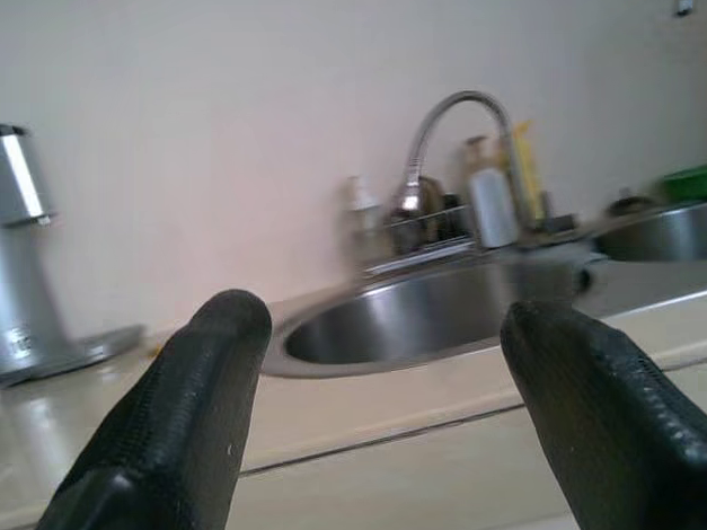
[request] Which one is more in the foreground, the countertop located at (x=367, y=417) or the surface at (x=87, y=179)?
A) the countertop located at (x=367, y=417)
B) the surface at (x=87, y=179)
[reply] A
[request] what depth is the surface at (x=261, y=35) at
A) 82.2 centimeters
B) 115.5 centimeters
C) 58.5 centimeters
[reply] A
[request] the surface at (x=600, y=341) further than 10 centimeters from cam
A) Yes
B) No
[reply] B
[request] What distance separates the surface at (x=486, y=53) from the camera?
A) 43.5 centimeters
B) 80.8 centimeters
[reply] B
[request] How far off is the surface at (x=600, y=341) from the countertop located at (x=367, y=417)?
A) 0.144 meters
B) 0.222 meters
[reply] B
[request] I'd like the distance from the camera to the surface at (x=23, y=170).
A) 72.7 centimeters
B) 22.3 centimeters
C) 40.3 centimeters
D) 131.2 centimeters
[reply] A
